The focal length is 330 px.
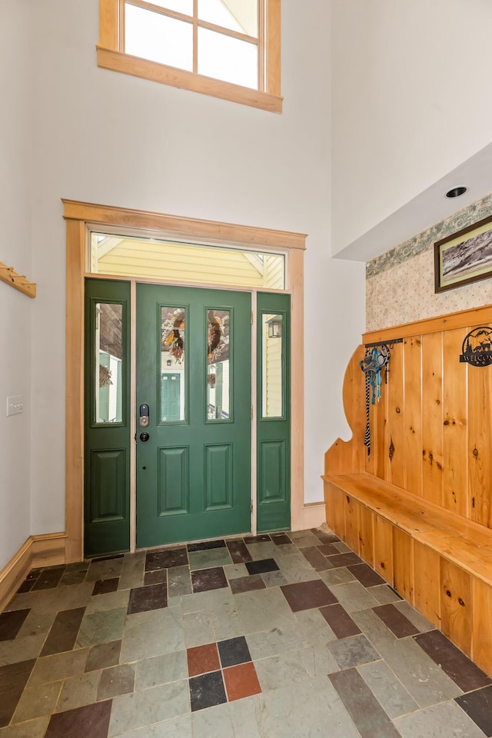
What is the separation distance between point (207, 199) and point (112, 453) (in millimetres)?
2136

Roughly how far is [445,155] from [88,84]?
250 cm

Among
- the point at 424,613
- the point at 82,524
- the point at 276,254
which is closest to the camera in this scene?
the point at 424,613

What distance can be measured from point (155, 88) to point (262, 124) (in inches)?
34.9

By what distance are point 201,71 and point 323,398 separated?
297 centimetres

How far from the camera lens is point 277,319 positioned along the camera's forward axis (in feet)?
9.47

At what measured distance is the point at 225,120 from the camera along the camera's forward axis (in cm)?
275

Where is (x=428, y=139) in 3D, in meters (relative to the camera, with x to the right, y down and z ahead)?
(1.04, -1.31, 1.90)

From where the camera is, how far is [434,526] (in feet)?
6.63

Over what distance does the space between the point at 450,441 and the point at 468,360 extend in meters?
0.56

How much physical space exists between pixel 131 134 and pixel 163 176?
369 millimetres

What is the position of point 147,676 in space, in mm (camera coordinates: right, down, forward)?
(-438, 1371, 1485)

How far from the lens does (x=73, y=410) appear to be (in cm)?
239

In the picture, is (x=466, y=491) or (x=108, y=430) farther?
(x=108, y=430)

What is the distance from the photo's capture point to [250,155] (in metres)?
2.81

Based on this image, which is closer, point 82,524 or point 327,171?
point 82,524

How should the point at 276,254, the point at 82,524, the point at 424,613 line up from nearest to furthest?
the point at 424,613, the point at 82,524, the point at 276,254

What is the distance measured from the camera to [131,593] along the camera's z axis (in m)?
2.06

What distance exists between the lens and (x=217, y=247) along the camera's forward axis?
2.80 m

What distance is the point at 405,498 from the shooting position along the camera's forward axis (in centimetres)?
249

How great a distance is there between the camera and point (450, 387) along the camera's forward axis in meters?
2.20

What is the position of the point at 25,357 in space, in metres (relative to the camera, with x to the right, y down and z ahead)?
(-1.49, -0.08, 2.25)

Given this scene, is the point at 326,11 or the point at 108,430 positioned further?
the point at 326,11
